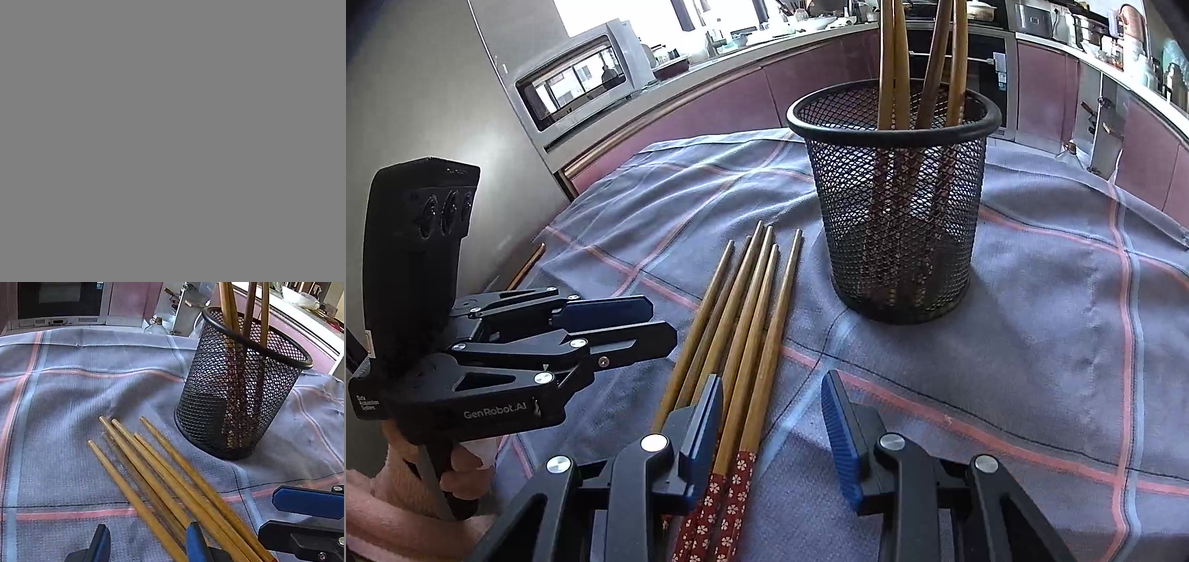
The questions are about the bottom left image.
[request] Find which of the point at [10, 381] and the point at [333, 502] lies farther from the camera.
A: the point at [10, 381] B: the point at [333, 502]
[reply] A
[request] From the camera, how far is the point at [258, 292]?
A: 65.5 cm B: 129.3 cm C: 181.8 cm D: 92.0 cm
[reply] D
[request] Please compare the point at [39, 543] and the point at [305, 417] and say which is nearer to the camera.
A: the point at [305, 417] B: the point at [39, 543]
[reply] B
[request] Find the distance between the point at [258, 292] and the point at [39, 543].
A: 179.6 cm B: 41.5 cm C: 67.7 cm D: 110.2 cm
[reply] D
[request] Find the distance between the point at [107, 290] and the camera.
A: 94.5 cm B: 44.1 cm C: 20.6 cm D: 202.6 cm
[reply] D
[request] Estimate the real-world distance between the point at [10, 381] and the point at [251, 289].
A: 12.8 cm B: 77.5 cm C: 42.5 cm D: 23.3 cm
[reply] D
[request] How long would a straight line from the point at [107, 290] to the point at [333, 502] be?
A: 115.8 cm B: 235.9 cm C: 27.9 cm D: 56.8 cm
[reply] B
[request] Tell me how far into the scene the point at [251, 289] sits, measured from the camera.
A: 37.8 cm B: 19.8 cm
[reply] B
